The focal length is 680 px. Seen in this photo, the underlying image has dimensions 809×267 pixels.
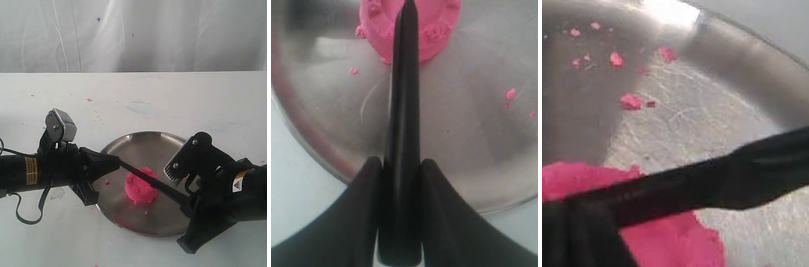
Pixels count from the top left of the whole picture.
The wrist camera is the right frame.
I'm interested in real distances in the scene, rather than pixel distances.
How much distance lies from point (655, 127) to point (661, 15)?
6.6 cm

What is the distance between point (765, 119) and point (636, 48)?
0.209 ft

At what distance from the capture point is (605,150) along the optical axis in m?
0.25

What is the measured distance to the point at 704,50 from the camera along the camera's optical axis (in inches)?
12.13

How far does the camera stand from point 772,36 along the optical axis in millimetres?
346

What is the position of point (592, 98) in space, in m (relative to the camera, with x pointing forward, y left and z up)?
(0.273, 0.033, 0.014)

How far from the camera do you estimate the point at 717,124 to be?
28.2 cm

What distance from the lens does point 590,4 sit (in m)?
0.31

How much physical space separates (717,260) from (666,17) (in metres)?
0.15

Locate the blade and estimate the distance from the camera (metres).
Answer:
[783,164], 0.145 metres

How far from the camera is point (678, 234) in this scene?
7.85 inches

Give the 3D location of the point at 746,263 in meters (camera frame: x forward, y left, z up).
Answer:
(0.234, -0.022, -0.042)

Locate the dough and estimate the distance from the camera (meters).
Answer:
(680, 254), 0.195 meters

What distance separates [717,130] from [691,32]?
55 mm

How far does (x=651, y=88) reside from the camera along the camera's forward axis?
0.29m

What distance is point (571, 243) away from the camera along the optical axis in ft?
0.33
